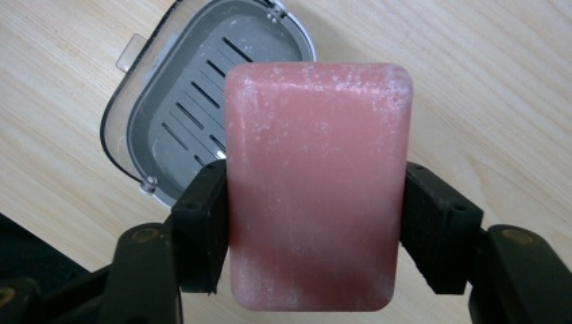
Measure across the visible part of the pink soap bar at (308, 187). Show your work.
True size ≈ 4.9 cm
Edges: (228, 187), (402, 187)
Apparent size = 402 − 228 = 174 px
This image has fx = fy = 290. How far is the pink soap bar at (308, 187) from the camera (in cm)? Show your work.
Depth = focal length × true size ÷ apparent size = 290 × 4.9 ÷ 174 = 8.2 cm
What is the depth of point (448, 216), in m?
0.069
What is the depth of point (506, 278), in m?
0.055
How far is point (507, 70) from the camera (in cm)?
19.6
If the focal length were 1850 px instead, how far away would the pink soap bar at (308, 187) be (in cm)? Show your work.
Depth = focal length × true size ÷ apparent size = 1850 × 4.9 ÷ 174 = 52.1 cm
